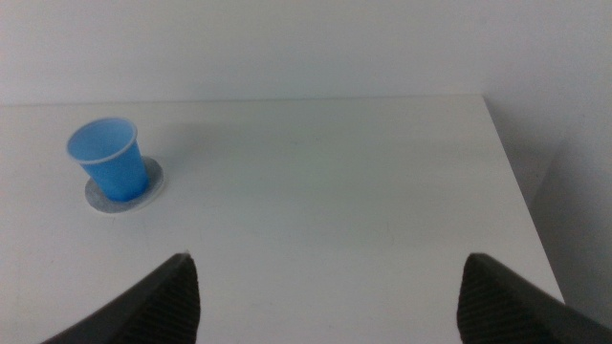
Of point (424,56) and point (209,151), point (209,151) is lower.
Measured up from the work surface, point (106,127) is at 7.9 centimeters.
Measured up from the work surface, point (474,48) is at 7.3 centimeters.
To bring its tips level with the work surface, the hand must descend 25.8 centimeters.
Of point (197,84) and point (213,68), point (197,84) is lower.
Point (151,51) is 8.9 centimeters above the work surface.
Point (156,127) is 0.0 centimeters above the work surface.
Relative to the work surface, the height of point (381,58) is 6.4 centimeters.
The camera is 36.5 centimeters above the work surface.
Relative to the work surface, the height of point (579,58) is 5.4 centimeters.
